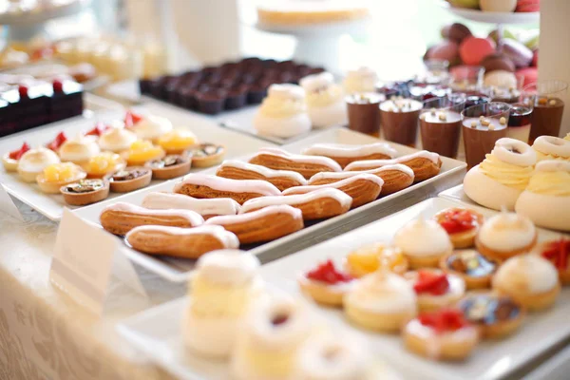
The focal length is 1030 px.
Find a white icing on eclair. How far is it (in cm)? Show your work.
Location: (198, 230)
Edge pixels: (130, 230), (237, 237)
Size in the image = √((237 - 130)² + (237 - 230)²) = 107 px
Physical size ≈ 8.4 cm
Distance from the camera = focal length · physical size / size in the image = 1030 · 8.4 / 107 = 80.9 cm
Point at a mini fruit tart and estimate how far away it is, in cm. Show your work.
Location: (441, 335)
Edge pixels: (404, 333), (478, 336)
Size in the image = √((478 - 404)² + (336 - 333)²) = 74 px
Physical size ≈ 4.8 cm
Distance from the camera = focal length · physical size / size in the image = 1030 · 4.8 / 74 = 66.8 cm
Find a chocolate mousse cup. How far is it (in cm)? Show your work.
Location: (484, 129)
Edge pixels: (467, 168), (497, 102)
Size in the image = √((497 - 467)² + (168 - 102)²) = 72 px
Physical size ≈ 6.7 cm
Distance from the camera = focal length · physical size / size in the image = 1030 · 6.7 / 72 = 95.8 cm
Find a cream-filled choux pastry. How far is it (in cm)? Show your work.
Location: (220, 300)
Edge pixels: (200, 353), (238, 251)
Size in the image = √((238 - 200)² + (353 - 251)²) = 109 px
Physical size ≈ 7.3 cm
Distance from the camera = focal length · physical size / size in the image = 1030 · 7.3 / 109 = 69.0 cm
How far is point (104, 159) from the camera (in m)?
1.038
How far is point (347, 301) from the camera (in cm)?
70.9
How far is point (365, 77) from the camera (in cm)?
116.3
